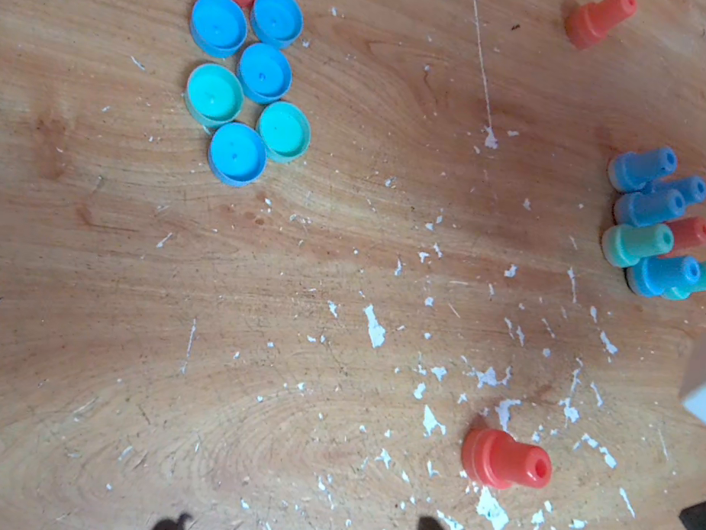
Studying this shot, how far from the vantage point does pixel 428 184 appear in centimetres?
29.4

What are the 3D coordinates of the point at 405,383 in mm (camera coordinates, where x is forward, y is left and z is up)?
(266, -25, -56)

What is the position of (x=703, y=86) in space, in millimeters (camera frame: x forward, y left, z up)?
(470, -291, 142)

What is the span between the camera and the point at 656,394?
36.8cm

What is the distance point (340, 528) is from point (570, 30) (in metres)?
0.342

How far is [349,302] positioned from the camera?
0.256 m

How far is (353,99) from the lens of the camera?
0.905 ft

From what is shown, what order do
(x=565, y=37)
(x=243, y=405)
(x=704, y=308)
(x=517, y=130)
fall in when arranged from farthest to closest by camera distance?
1. (x=704, y=308)
2. (x=565, y=37)
3. (x=517, y=130)
4. (x=243, y=405)

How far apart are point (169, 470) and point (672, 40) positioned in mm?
490

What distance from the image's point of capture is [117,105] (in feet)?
0.687

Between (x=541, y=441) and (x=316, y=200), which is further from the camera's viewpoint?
(x=541, y=441)

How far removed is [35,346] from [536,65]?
0.337 meters

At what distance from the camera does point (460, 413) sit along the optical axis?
281 mm

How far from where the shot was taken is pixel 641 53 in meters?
0.428

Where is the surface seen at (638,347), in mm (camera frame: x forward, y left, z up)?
(366, -185, -51)

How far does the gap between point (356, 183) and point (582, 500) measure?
21.7 centimetres

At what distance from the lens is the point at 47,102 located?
0.195m

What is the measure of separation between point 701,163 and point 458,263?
27.5 centimetres

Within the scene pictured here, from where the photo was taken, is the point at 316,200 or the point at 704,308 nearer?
the point at 316,200

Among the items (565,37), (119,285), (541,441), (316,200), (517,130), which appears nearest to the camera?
(119,285)

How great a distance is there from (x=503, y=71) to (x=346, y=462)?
0.245 m

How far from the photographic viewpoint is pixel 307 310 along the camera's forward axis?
24.3 cm
